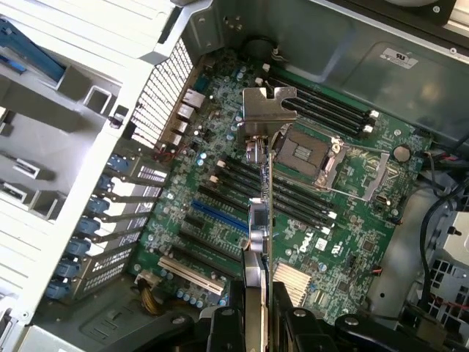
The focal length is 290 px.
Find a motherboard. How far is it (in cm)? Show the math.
Location: (347, 163)
Edges: (164, 161), (389, 242)
Apparent size = sqrt((389 - 164)^2 + (242 - 161)^2) = 239 px
Actual size: about 29.2 cm
Distance = focal length * actual size / apparent size = 290 * 29.2 / 239 = 35.4 cm
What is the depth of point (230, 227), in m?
0.36
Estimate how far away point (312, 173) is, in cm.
35.9
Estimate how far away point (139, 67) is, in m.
0.23
